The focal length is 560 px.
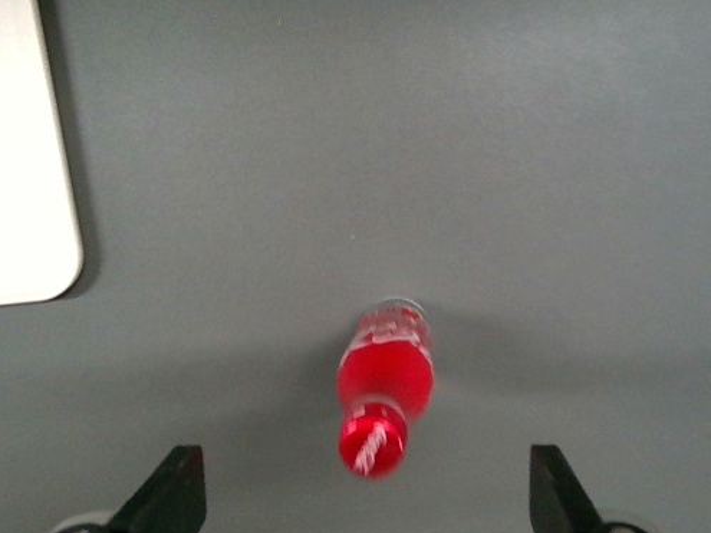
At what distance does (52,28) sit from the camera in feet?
1.30

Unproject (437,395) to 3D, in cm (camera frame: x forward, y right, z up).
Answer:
(40.5, 6.1, -9.5)

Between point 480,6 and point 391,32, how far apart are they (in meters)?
0.06

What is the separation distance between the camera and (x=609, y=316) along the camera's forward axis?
387 mm

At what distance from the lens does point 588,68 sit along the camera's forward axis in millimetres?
367

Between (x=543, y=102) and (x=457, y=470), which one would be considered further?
(x=457, y=470)

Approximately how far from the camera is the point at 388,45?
0.38m

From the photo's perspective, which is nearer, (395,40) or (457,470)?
(395,40)

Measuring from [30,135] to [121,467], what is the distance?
254mm

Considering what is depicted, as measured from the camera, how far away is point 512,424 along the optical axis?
0.40 m

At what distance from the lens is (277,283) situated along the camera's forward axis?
0.41m

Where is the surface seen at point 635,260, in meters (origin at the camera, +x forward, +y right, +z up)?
(0.380, 0.200, 0.004)

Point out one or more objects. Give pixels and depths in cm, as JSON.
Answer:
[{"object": "bottle", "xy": [385, 382], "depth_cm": 26.1}]

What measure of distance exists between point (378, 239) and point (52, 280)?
24.1cm

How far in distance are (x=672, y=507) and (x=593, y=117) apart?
0.30 m

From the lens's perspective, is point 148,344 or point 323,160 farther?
point 148,344

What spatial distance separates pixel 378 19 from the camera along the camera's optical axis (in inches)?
14.79

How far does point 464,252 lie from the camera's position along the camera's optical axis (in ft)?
1.28
